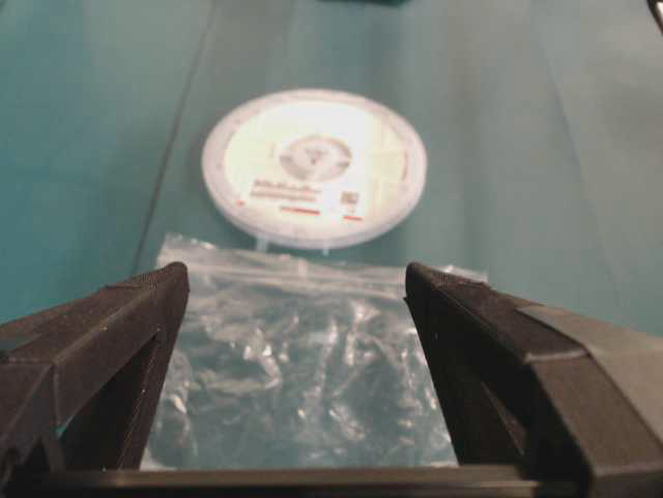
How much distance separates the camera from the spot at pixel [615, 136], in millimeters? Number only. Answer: 548
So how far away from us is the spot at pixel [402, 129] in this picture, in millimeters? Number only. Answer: 536
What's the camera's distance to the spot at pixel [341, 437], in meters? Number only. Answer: 0.370
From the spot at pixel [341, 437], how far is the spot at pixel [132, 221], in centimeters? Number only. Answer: 21.9
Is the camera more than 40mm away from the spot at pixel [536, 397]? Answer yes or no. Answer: Yes
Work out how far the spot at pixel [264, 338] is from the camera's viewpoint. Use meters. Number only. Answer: 0.411
